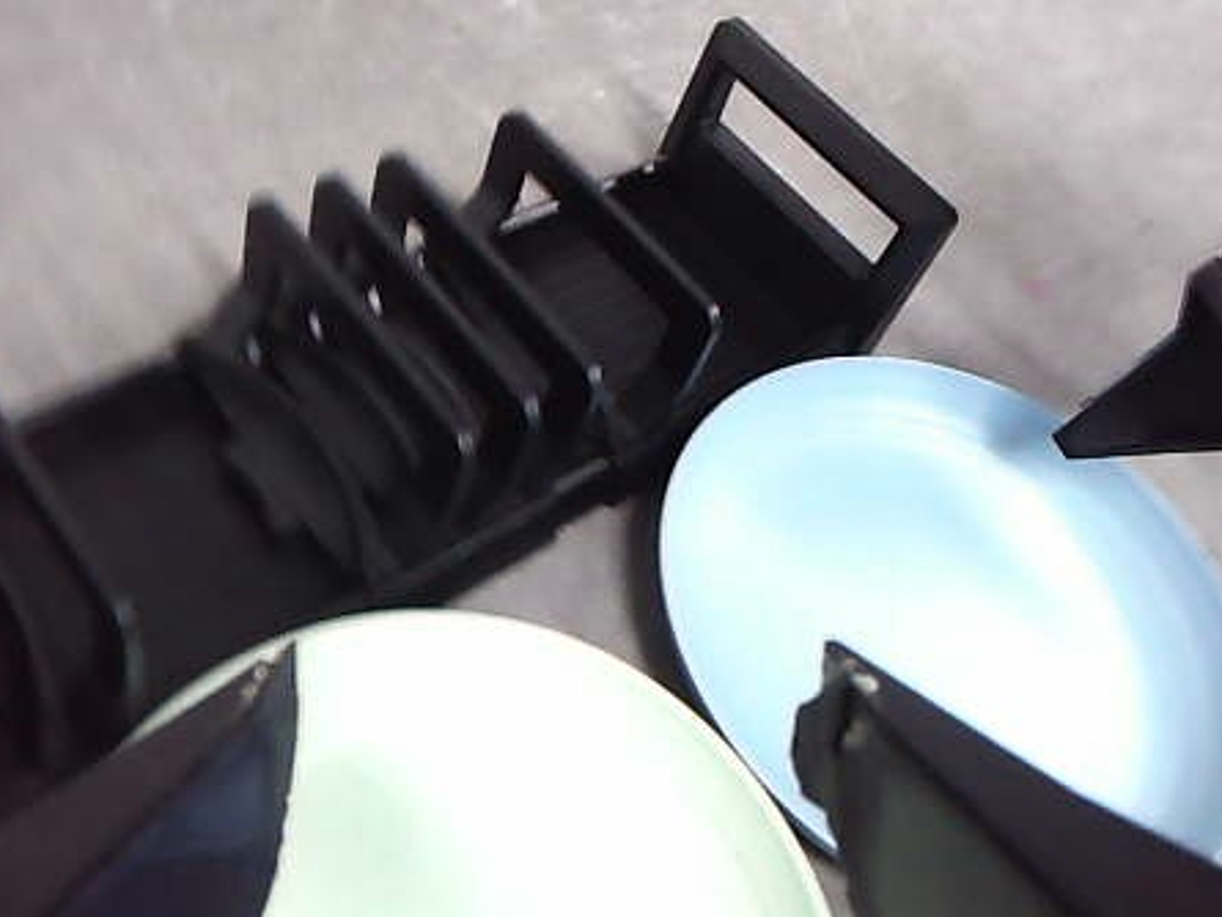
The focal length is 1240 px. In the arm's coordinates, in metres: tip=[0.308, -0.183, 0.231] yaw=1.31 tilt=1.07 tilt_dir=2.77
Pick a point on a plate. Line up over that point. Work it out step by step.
Plate: pixel (896, 509)
Going straight down, the gripper lands: below the image
Gap right in the image ≈ 0.164 m
Gap up in the image ≈ 0.202 m
Image right, in the arm's axes = (cos(yaw), sin(yaw)) = (cos(1.31), sin(1.31)) = (0.258, 0.966)
Image up, in the arm's axes = (-sin(yaw), cos(yaw)) = (-0.966, 0.258)
Move = gap right × image right + gap up × image up = 0.164 × (0.258, 0.966) + 0.202 × (-0.966, 0.258) = (-0.153, 0.211) m
New position = tip + move = (0.308, -0.183) + (-0.153, 0.211) = (0.155, 0.028) m
Length of the move = √((-0.153)² + 0.211²) = 0.261 m
Already lined up (within 0.02 m)? 0.261 ≥ 0.02, so no
